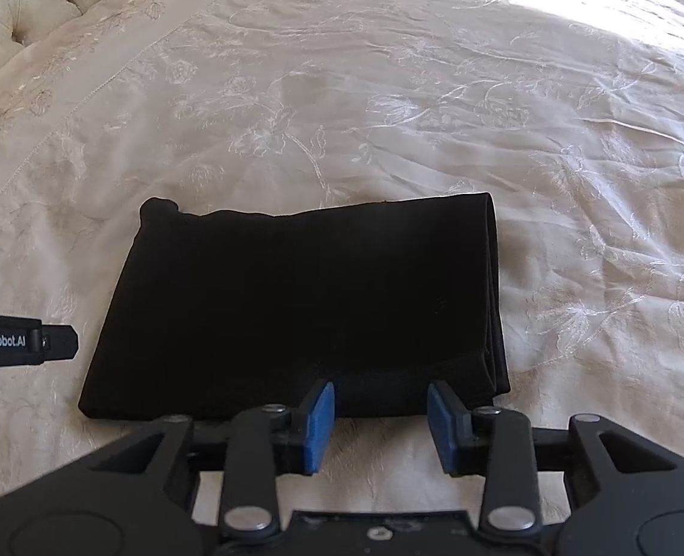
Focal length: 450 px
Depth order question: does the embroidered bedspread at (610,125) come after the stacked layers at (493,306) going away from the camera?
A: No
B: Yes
B
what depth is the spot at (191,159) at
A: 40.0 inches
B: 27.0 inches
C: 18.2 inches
C
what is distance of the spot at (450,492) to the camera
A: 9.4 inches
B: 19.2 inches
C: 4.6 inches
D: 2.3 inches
A
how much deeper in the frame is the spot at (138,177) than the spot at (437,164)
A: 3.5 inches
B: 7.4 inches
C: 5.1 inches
A
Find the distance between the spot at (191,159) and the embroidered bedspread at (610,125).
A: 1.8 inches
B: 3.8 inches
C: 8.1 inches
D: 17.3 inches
D
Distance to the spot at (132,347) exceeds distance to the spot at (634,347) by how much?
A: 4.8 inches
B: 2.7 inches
B
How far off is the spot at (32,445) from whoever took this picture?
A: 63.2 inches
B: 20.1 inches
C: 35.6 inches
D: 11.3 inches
D
